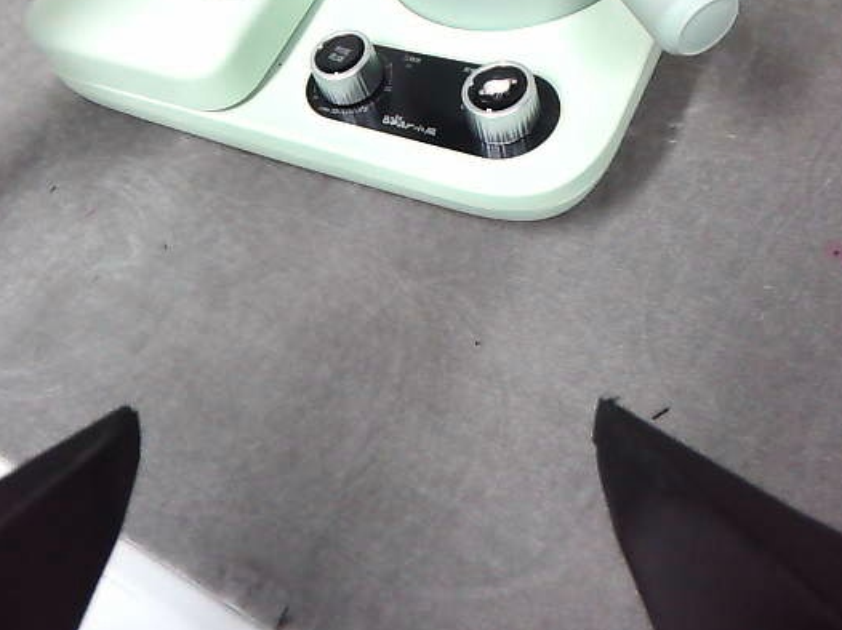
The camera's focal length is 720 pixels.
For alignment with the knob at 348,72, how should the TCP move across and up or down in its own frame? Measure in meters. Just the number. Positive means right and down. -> -0.010, -0.028
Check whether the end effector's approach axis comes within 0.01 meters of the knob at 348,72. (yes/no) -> no
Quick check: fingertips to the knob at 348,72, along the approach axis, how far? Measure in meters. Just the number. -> 0.259
